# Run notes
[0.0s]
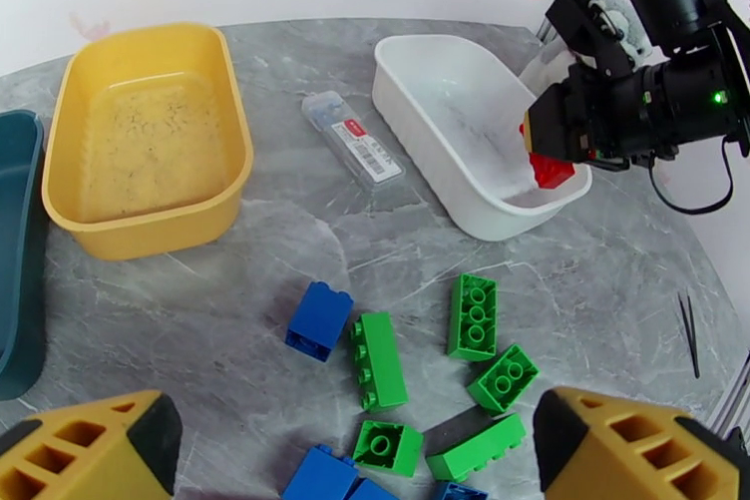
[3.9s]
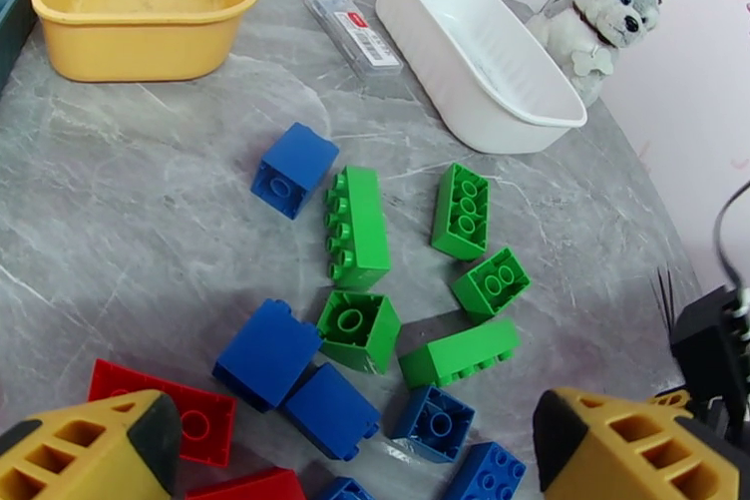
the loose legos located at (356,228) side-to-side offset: left 0.3 cm
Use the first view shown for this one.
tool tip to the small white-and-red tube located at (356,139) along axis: 31.4 cm
